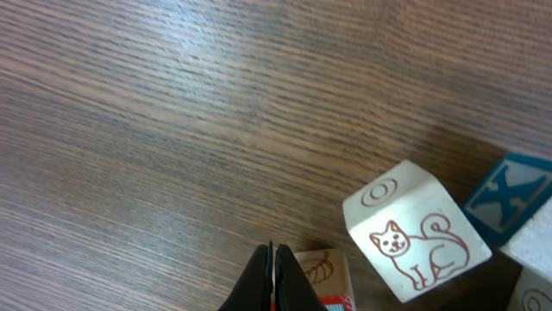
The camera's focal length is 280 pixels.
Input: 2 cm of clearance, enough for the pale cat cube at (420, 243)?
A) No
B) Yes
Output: A
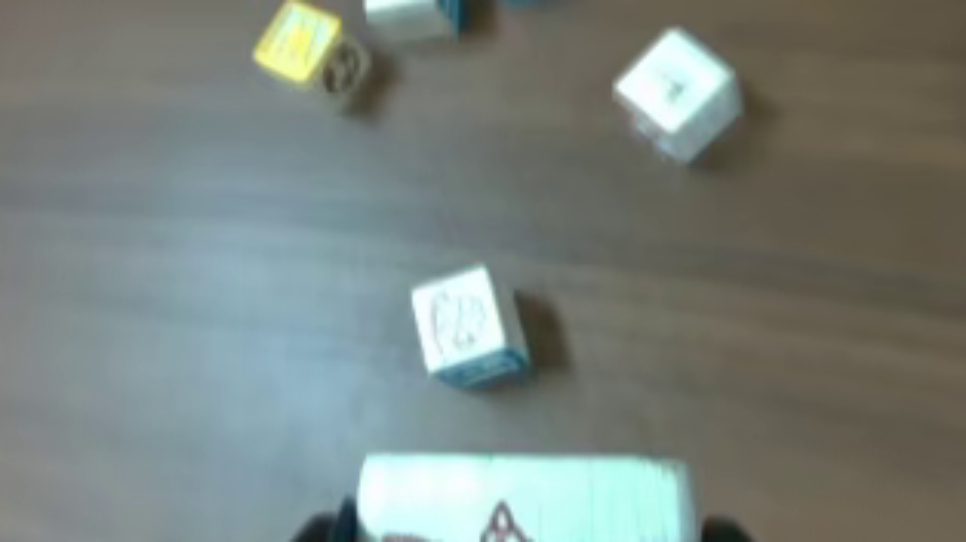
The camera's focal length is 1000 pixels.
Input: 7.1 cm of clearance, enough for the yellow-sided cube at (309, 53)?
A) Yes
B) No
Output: A
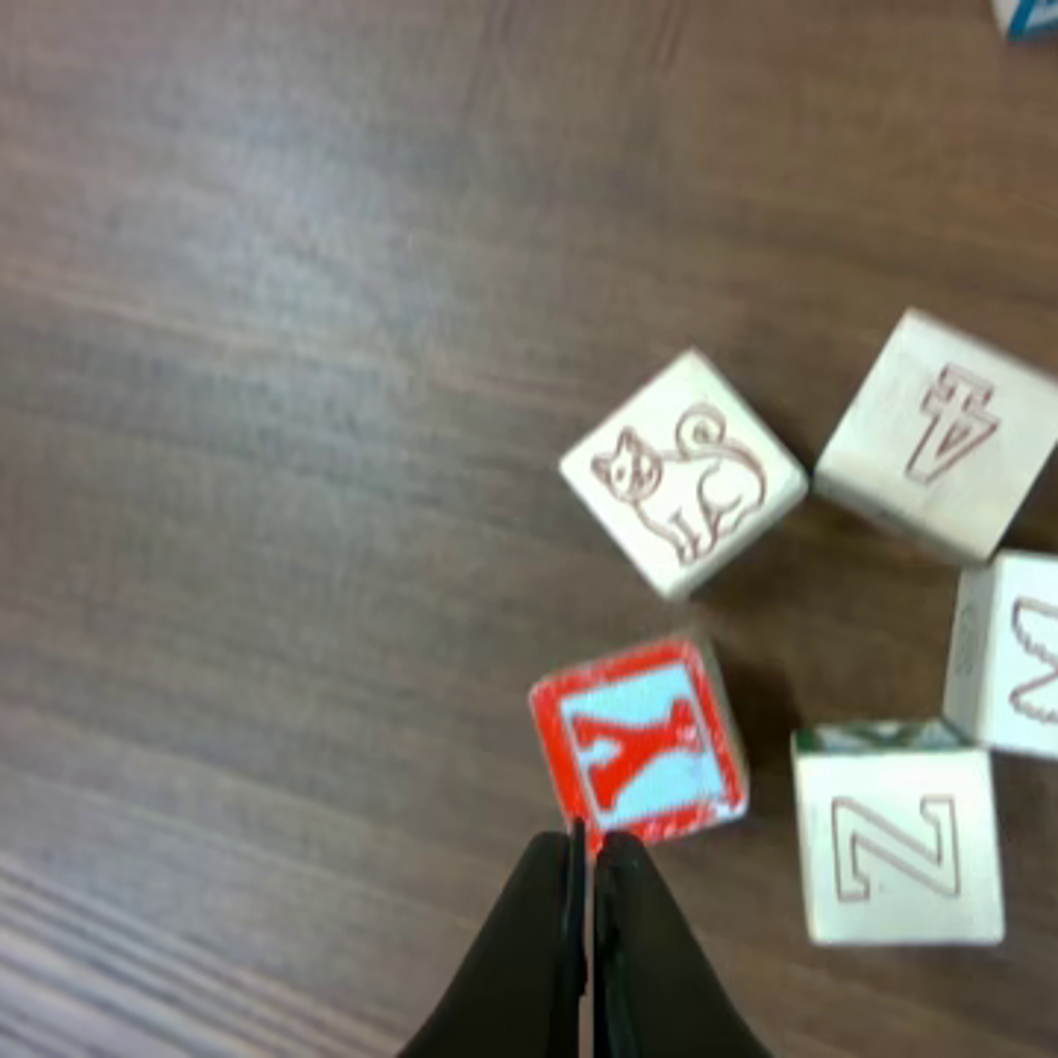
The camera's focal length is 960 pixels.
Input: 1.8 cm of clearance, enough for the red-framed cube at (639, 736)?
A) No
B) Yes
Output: A
